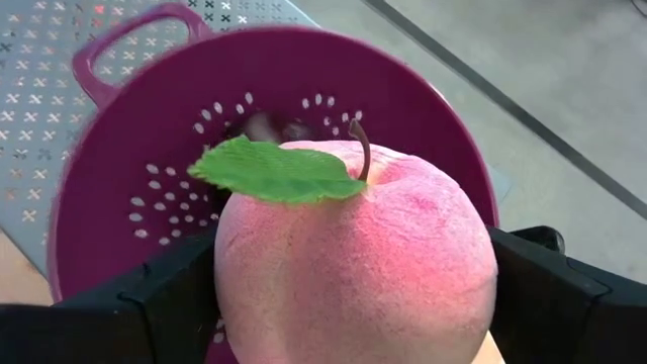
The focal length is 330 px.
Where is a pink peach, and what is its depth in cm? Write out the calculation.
Location: (353, 264)
Endpoints: (215, 255), (493, 255)
Apparent size = 493 - 215 = 278 px
Real size ~ 6.7 cm
Depth = focal length * real size / apparent size = 330 * 6.7 / 278 = 8.0 cm
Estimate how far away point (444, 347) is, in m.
0.070
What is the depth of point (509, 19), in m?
1.692
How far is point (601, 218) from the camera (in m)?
1.364
